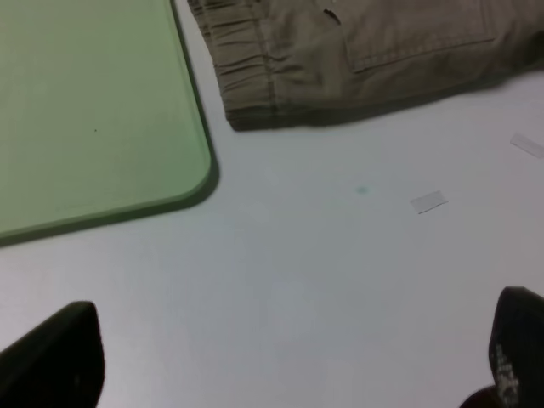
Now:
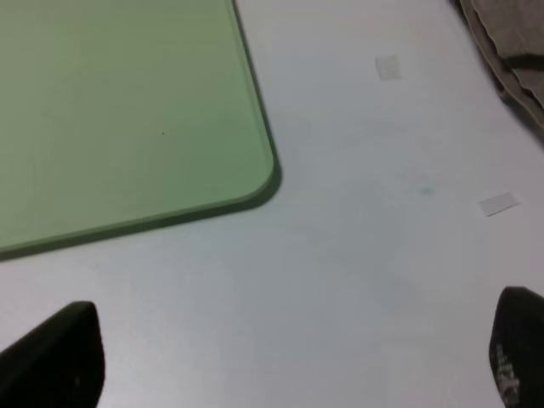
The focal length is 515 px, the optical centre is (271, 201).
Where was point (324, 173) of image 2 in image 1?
[262, 172]
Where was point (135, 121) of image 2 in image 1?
[67, 116]
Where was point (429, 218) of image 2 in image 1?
[363, 215]
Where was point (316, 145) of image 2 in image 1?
[255, 144]
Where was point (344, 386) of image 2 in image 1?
[279, 382]
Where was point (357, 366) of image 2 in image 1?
[292, 363]
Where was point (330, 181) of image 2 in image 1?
[268, 179]
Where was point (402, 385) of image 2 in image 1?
[335, 380]
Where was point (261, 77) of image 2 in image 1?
[200, 74]
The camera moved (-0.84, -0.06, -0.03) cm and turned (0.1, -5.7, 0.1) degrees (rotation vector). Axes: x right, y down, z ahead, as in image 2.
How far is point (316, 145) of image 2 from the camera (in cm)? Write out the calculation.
Same point in image 1: (255, 144)
Lens distortion: small
With the camera's turn undone = (255, 144) rotated by (-0.1, 5.7, -0.1) degrees = (306, 145)
Shift in x = 306 - 316 = -10 px
Pixels from centre = 306 - 271 = 35 px
Depth = (focal length * move right - pixels from centre * move ahead) / shift = (515 * (-0.84) - 35 * (-0.03)) / (-10) = (-432.6 - (-1.05)) / (-10) = -431.55 / (-10) = 43.2 cm
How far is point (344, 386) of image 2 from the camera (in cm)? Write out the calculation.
Same point in image 1: (279, 382)
Lens distortion: small
With the camera's turn undone = (279, 382) rotated by (-0.1, 5.7, -0.1) degrees = (331, 384)
Shift in x = 331 - 344 = -13 px
Pixels from centre = 331 - 271 = 60 px
Depth = (focal length * move right - pixels from centre * move ahead) / shift = (515 * (-0.84) - 60 * (-0.03)) / (-13) = (-432.6 - (-1.8)) / (-13) = -430.8 / (-13) = 33.1 cm
